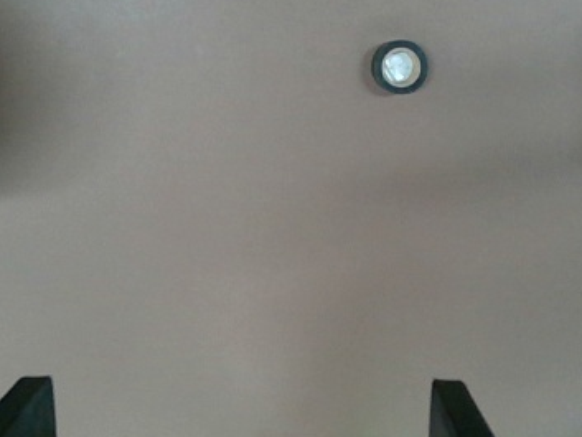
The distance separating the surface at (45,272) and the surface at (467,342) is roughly four hundred seventy-one millimetres.
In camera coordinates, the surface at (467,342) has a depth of seven hundred twenty-four millimetres.
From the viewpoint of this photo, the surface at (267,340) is seven hundred twenty millimetres away.
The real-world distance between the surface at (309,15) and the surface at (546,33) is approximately two hundred thirty-six millimetres.
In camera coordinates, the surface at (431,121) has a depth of six hundred forty-nine millimetres.
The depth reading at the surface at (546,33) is six hundred twenty-four millimetres.
